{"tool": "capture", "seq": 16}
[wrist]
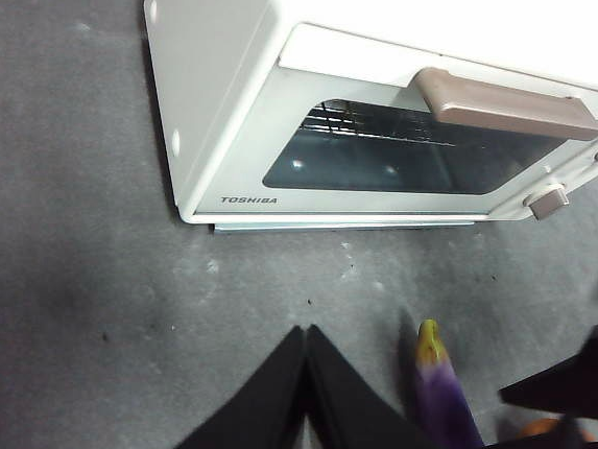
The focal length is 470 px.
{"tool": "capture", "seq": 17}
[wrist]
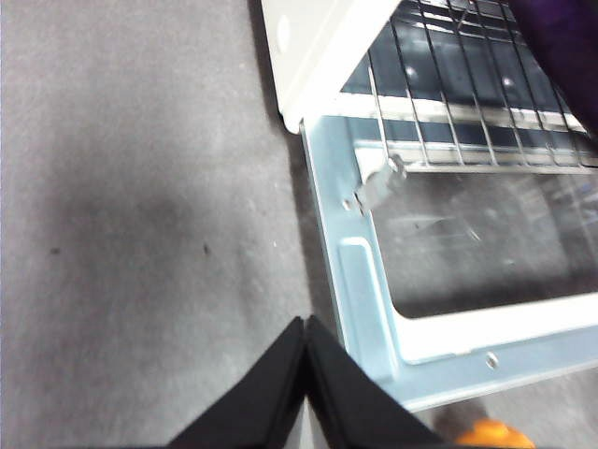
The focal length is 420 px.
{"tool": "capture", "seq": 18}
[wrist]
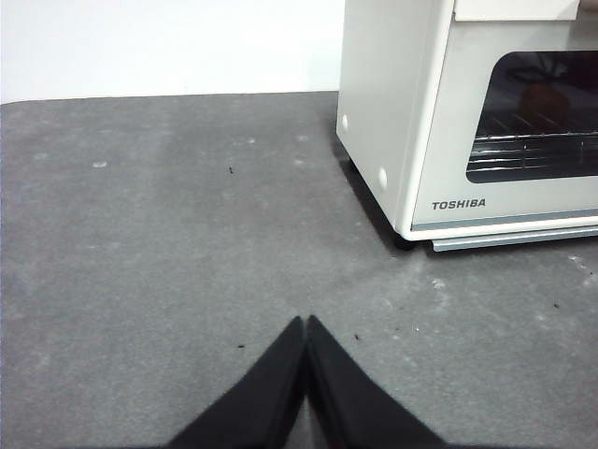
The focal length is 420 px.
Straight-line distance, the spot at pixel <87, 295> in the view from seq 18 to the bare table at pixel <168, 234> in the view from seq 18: 0.085 metres.
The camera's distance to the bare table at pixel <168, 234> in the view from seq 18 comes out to 0.365 metres.
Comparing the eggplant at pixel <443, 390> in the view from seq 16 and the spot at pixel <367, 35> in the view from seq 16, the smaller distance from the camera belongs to the spot at pixel <367, 35> in the view from seq 16.
